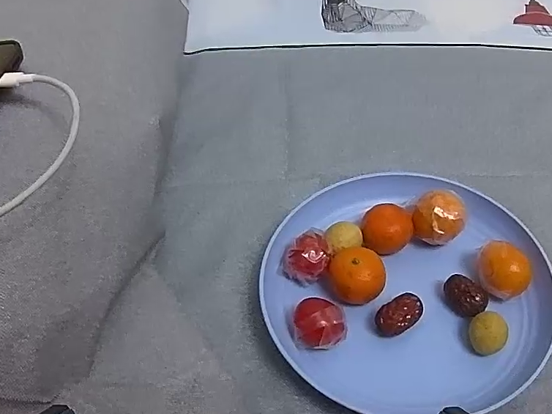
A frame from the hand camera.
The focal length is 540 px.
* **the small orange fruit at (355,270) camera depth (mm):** 341
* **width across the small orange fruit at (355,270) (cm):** 4
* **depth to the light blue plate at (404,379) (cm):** 32
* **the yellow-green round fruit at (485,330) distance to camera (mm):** 316
